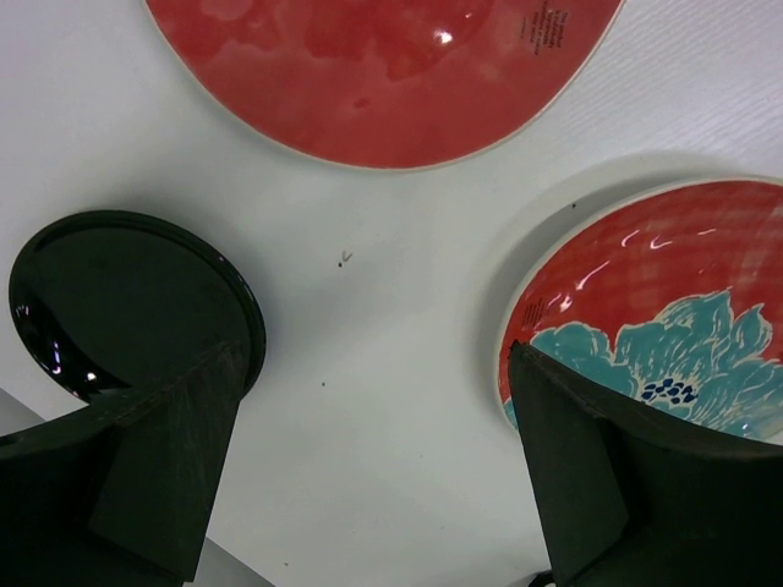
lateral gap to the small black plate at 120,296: left by 6.1 inches
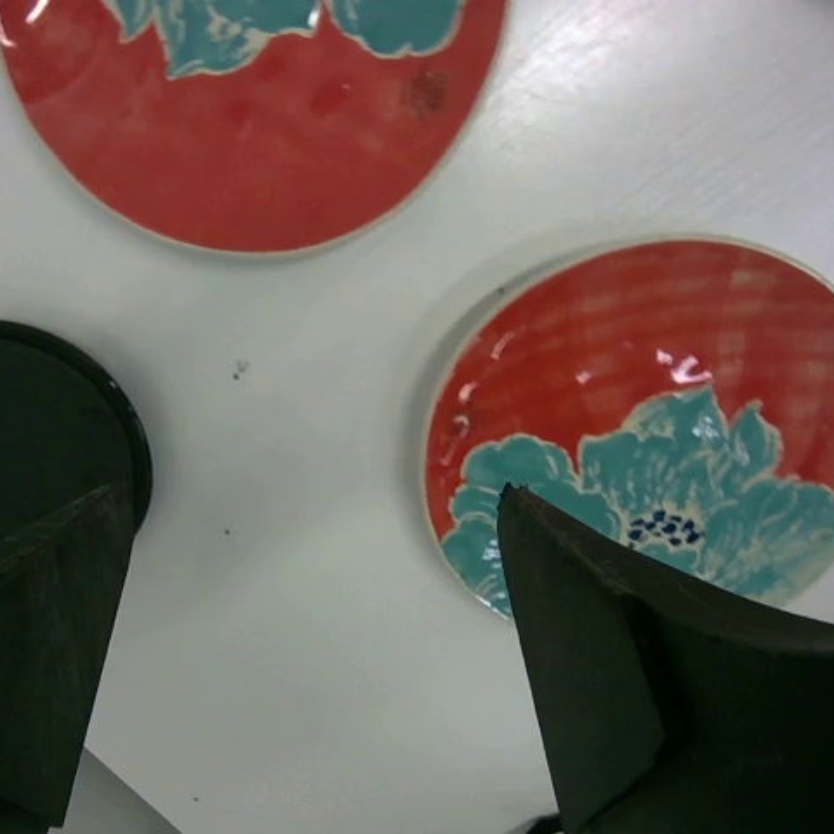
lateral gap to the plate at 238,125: left by 1.5 inches
